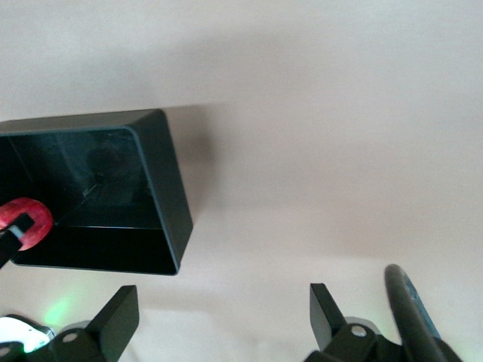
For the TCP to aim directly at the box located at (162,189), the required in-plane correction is 9.3cm left and 2.4cm up.
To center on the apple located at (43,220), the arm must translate left.
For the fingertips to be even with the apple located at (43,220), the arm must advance 31.6cm.
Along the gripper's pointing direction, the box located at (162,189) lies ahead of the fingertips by 22.3cm.
